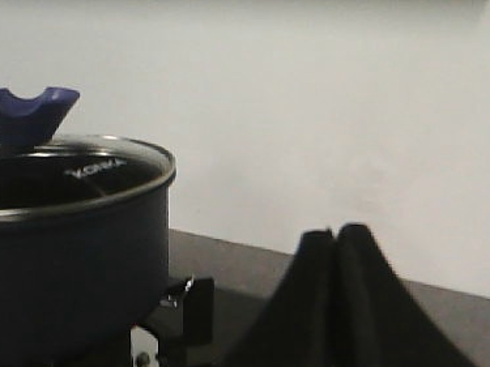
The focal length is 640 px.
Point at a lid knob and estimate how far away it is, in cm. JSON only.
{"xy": [17, 120], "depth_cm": 37.7}
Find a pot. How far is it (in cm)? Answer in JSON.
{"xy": [43, 227], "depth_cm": 31.5}
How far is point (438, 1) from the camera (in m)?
0.551
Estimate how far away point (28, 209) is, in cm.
31.5
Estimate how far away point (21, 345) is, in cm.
31.9
